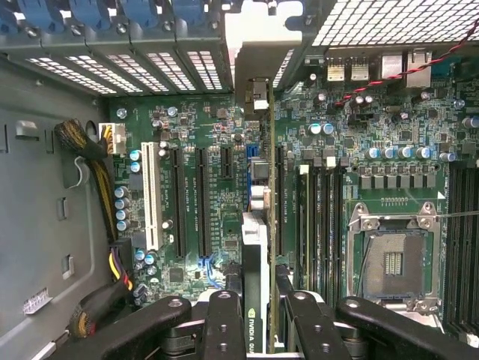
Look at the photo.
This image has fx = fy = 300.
1. I'm about to grab the empty CPU socket. How wide is it?
It measures about 0.078 meters.
2. Give the depth of the empty CPU socket relative to the camera.
The depth is 0.245 meters.
3. what is distance of the green motherboard to the camera
Its depth is about 0.241 meters.
